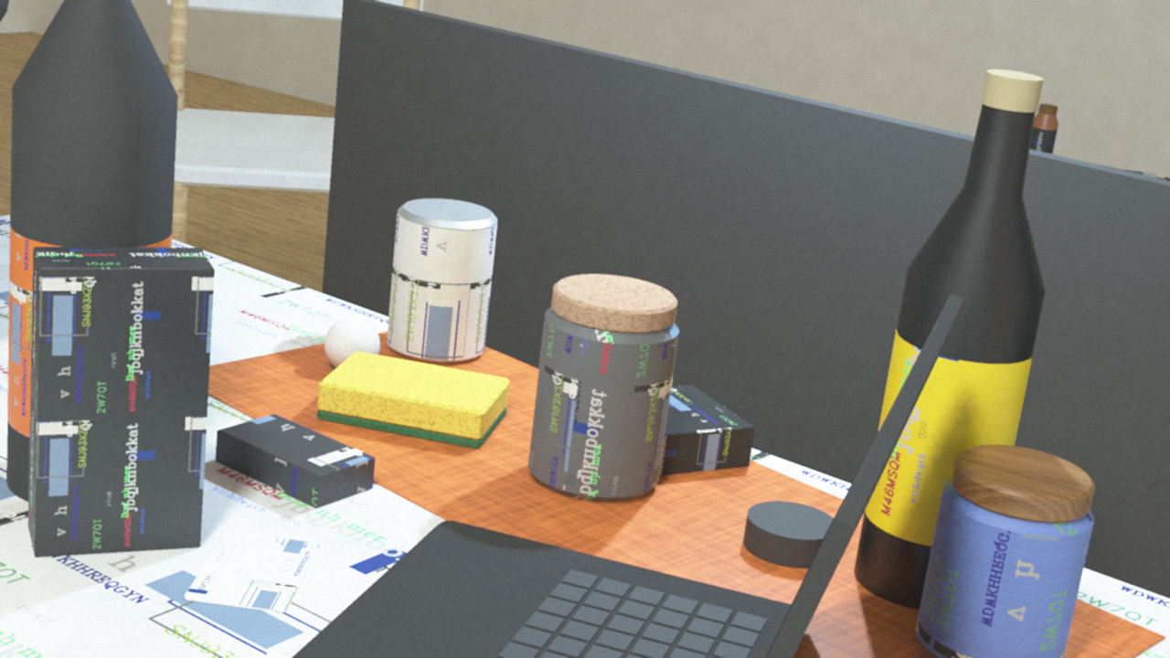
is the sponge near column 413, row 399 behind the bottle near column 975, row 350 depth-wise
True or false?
True
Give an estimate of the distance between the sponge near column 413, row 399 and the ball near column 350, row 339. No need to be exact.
113mm
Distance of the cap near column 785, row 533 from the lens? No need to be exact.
1020mm
